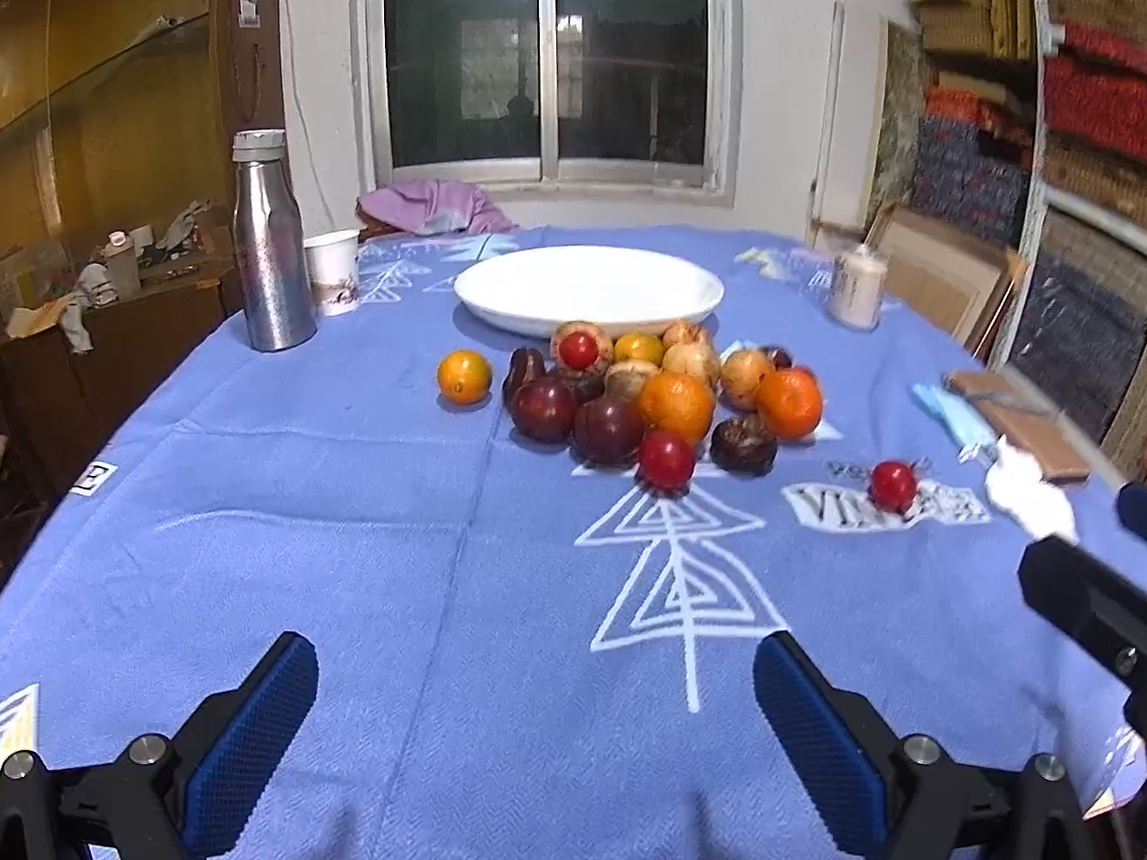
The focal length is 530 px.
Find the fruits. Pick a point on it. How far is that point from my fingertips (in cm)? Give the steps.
Where the fingertips would meet: pixel (533, 627), depth ~ 13.1 cm
Fruits: pixel (647, 396), depth ~ 30.3 cm
Ahead = object depth - fingertip depth = 30.3 - 13.1 = 17.2 cm
Right of the fingertips ~ 6.6 cm
Down from the fingertips ~ -8.9 cm
Distance = sqrt(ahead**2 + right**2 + down**2) = sqrt(17.2**2 + 6.6**2 + (-8.9)**2) = 20.5 cm
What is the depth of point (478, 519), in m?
0.268
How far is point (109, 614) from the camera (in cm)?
20.5
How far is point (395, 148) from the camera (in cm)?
146.0
